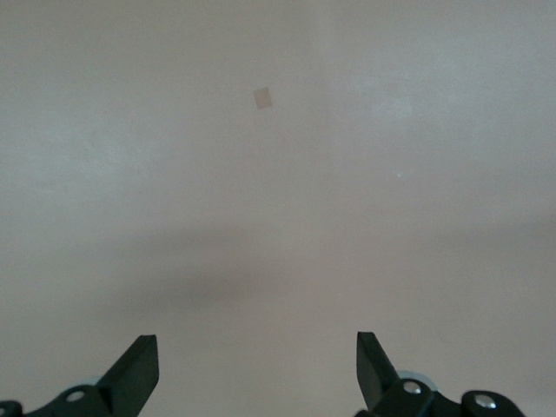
lens-to-spot at pixel column 336, row 26 distance - 48.6 centimetres
lens-to-spot at pixel column 184, row 107 distance - 51.5 centimetres
lens-to-spot at pixel column 461, row 56 distance - 48.7 centimetres
lens-to-spot at pixel column 76, row 223 distance - 55.4 centimetres
lens-to-spot at pixel column 356, row 87 distance - 50.0 centimetres
lens-to-spot at pixel column 460, row 98 distance - 49.8 centimetres
